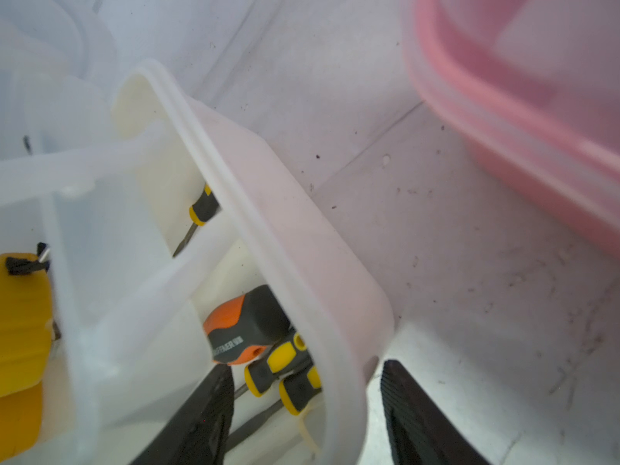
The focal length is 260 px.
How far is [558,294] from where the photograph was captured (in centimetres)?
9.1

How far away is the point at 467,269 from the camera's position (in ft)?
0.347

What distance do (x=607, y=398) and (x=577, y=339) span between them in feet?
0.057

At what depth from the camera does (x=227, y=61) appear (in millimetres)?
183

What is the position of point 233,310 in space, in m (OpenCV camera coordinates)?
(-0.038, 0.036, 0.128)

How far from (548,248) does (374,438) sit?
0.105m

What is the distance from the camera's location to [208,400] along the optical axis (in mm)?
75

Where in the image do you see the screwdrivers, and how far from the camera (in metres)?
[247,326], 0.122 metres

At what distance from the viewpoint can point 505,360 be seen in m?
0.099

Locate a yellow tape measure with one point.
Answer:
(14,322)

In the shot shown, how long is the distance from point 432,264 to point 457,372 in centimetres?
4.1

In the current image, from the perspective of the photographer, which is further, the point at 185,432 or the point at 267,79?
the point at 267,79

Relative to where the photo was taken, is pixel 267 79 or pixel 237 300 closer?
pixel 237 300

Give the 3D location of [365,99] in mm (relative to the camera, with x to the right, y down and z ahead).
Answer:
(27, -61, 128)

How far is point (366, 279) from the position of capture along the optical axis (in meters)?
0.120

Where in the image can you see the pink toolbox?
(540, 161)

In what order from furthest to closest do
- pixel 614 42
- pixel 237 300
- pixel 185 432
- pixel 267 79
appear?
pixel 267 79, pixel 237 300, pixel 614 42, pixel 185 432

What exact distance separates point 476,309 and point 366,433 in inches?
2.52

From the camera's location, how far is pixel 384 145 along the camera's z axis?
12.3cm

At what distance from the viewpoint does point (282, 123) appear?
15.5 centimetres
